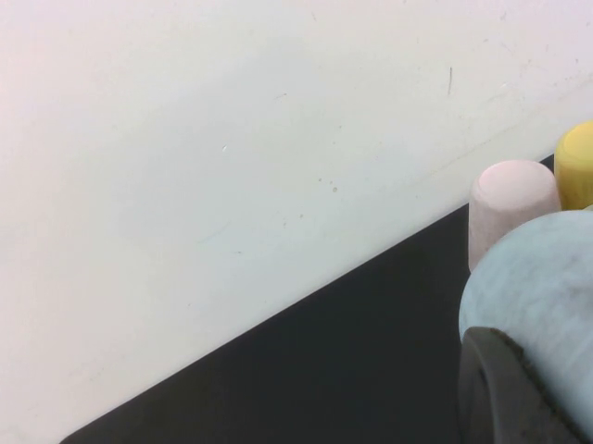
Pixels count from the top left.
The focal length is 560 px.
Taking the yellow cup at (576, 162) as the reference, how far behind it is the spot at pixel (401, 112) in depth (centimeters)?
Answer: 14.9
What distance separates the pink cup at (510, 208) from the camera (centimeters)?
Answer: 42.2
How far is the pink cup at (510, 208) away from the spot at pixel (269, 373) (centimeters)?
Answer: 29.0
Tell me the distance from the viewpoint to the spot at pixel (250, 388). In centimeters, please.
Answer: 56.6
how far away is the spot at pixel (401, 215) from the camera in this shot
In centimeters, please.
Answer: 63.6
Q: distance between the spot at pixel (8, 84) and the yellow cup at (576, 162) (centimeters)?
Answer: 43.8
